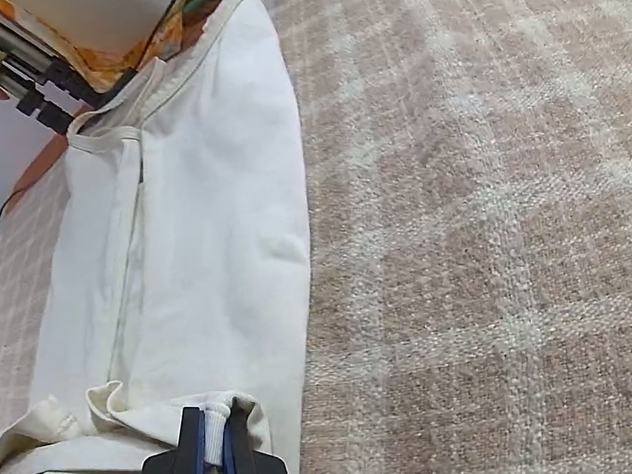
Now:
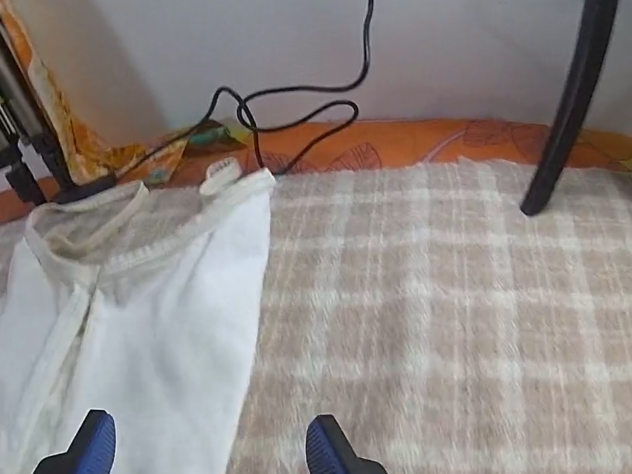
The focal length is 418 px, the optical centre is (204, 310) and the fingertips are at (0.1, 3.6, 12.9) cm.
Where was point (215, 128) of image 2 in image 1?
out of view
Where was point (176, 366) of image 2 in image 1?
[231, 140]
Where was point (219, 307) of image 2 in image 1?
[250, 81]
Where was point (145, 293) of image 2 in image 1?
[185, 111]
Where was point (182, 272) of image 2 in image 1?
[208, 77]
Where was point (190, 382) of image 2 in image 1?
[248, 143]
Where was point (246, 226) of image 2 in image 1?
[249, 22]
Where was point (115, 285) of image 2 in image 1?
[157, 120]
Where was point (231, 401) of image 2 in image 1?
[290, 138]
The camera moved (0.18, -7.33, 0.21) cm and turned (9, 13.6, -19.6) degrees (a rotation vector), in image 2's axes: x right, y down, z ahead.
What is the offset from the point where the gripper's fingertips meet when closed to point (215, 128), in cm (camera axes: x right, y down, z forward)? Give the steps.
Match in image 1: out of view, so can't triangulate
Depth by eye: about 32.1 cm
Right of the camera: about 0.9 cm
Down from the camera: about -14.9 cm
From the fingertips = (right, down, depth) - fingertips = (0.9, -14.9, 32.1) - (0.1, 3.6, 12.9) = (0.8, -18.5, 19.2) cm
If I closed now, would that point be between the fingertips? no
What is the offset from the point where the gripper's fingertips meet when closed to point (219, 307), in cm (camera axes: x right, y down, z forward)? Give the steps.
Match in image 1: (250, 81)
Lens distortion: too large to triangulate
Depth by eye: about 19.7 cm
Right of the camera = (x - centre x) * depth / focal length = (219 - 204) * 19.7 / 418 = 0.7 cm
Down from the camera = (y - centre y) * depth / focal length = (307 - 310) * 19.7 / 418 = -0.1 cm
From the fingertips = (right, down, depth) - fingertips = (0.7, -0.1, 19.7) - (0.1, 3.6, 12.9) = (0.6, -3.7, 6.8) cm
If I closed now, would that point be between the fingertips? no
